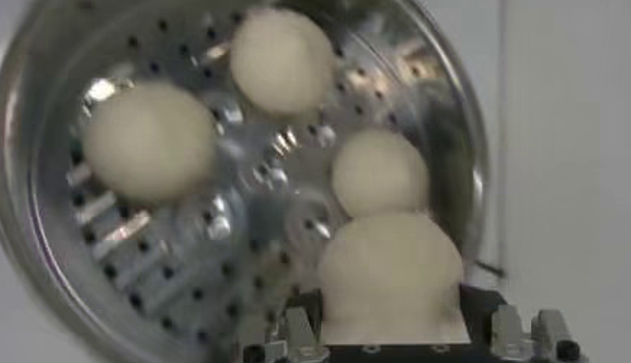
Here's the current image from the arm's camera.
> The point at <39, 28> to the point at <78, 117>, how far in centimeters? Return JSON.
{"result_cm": 6.9}
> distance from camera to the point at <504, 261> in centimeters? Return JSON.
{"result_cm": 57.0}
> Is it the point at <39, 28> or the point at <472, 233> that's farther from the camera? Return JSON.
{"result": "point at <472, 233>"}
